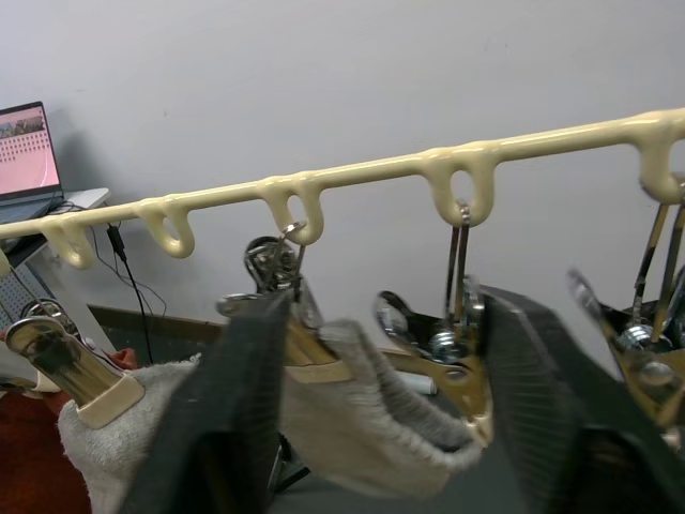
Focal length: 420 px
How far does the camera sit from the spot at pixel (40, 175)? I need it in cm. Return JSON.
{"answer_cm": 94.6}
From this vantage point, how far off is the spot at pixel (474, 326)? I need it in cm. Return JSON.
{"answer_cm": 10.5}
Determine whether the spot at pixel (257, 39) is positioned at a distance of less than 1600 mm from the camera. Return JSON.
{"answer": true}
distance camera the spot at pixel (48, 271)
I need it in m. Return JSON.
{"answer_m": 1.018}
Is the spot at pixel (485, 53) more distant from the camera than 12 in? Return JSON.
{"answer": true}
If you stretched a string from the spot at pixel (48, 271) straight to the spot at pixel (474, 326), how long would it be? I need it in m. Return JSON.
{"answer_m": 1.190}
